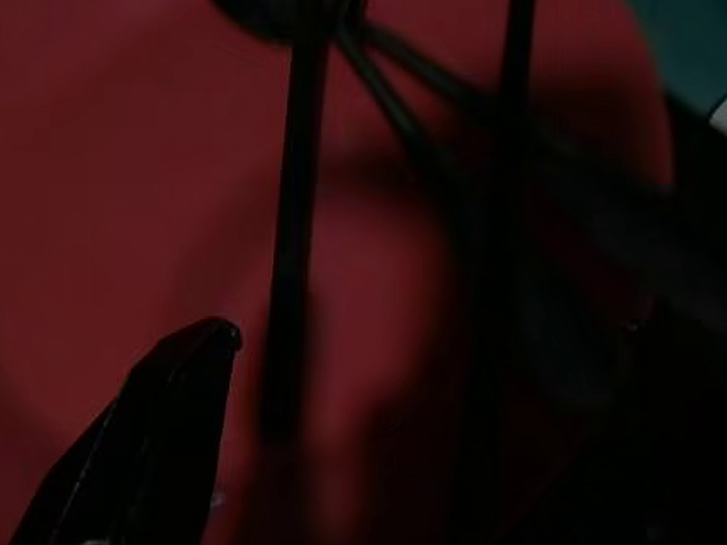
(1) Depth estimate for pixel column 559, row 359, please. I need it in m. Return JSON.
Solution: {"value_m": 0.127}
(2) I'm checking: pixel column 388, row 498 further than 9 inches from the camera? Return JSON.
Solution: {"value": false}
